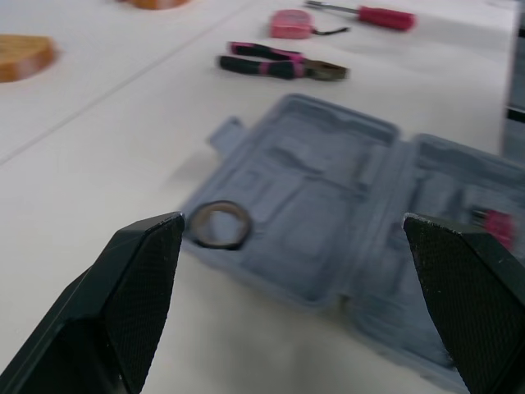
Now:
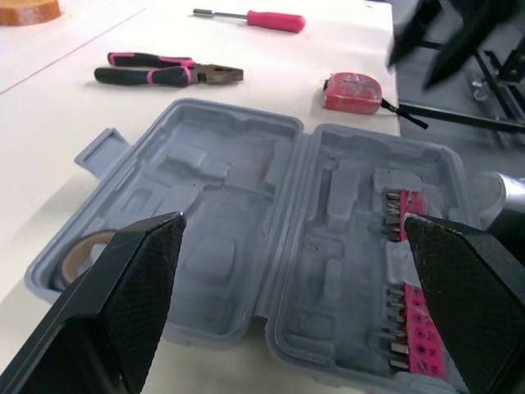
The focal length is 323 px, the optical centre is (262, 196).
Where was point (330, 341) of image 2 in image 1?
[398, 328]
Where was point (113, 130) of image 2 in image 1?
[235, 119]
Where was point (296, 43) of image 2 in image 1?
[404, 41]
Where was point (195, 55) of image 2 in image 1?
[305, 49]
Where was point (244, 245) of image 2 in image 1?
[334, 234]
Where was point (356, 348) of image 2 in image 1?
[420, 339]
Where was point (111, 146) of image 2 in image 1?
[233, 131]
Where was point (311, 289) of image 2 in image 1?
[388, 282]
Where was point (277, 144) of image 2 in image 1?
[374, 146]
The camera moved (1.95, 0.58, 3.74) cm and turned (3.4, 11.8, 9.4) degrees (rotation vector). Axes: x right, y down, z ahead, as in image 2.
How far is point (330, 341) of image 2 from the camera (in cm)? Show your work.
Same point in image 1: (398, 328)
Lens distortion: small
Without the rotation = (398, 328) rotated by (-3.4, -11.8, -9.4) degrees = (347, 323)
Shift in y = 323 - 341 = -18 px
Pixels from centre = 323 - 196 = 127 px
Depth = (focal length · move down - pixels from centre · move ahead) / shift = (323 · 0.58 - 127 · 3.74) / (-18) = (187.34 - 474.98) / (-18) = -287.64 / (-18) = 16.0 cm
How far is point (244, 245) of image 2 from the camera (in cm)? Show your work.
Same point in image 1: (334, 234)
Lens distortion: small
Without the rotation = (334, 234) rotated by (-3.4, -11.8, -9.4) degrees = (274, 246)
Shift in x = 274 - 244 = 30 px
Pixels from centre = 274 - 262 = 12 px
Depth = (focal length · move right - pixels from centre · move ahead) / shift = (323 · 1.95 - 12 · 3.74) / 30 = (629.85 - 44.88) / 30 = 584.97 / 30 = 19.5 cm
